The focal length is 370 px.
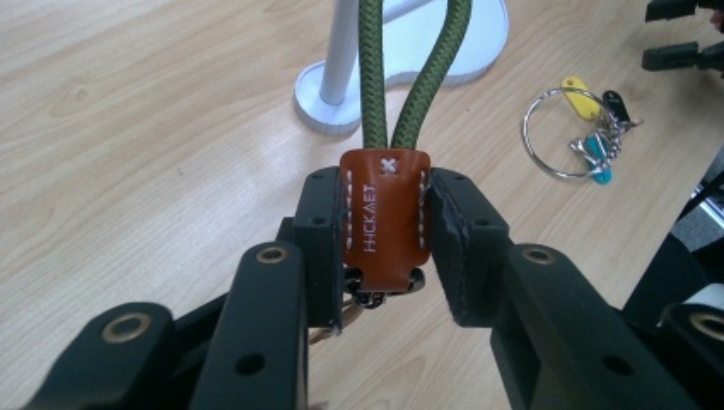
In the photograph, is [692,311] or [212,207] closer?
[692,311]

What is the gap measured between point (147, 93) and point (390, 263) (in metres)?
0.256

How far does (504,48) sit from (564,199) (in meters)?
0.160

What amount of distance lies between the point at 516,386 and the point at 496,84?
13.03 inches

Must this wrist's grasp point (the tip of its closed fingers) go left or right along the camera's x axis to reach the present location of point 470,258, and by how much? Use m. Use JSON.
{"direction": "right", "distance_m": 0.019}

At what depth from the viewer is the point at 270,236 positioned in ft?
0.852

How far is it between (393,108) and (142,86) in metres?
0.195

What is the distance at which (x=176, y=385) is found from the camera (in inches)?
2.41

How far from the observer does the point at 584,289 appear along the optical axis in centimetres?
6.6

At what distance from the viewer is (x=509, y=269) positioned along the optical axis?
7.5 centimetres

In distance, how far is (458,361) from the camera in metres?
0.262

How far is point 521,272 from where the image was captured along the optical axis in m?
0.071

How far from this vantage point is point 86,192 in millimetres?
243

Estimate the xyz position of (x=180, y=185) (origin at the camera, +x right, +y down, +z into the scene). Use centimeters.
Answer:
(-12.7, -1.4, 25.7)

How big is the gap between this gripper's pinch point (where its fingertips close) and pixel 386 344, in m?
0.178

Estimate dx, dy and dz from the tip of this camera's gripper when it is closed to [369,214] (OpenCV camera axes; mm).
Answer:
(-3, 7, -3)

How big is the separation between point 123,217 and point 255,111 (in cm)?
11.8

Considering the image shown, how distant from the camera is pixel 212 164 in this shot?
0.267 metres

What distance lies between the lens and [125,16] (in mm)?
288

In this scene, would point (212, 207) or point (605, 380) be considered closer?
point (605, 380)

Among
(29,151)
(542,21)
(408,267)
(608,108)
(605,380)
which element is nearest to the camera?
(605,380)

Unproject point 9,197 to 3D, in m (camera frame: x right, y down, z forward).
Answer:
(-0.222, -0.005, 0.232)

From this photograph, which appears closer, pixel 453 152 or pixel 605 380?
pixel 605 380

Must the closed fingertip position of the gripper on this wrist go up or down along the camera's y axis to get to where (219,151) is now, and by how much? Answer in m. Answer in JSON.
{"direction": "up", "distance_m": 0.035}

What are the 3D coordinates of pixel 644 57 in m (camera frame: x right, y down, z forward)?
(0.277, -0.145, 0.361)

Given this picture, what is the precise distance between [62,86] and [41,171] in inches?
2.58

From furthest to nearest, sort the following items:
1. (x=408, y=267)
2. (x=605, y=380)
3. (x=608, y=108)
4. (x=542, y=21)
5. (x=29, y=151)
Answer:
1. (x=542, y=21)
2. (x=608, y=108)
3. (x=29, y=151)
4. (x=408, y=267)
5. (x=605, y=380)
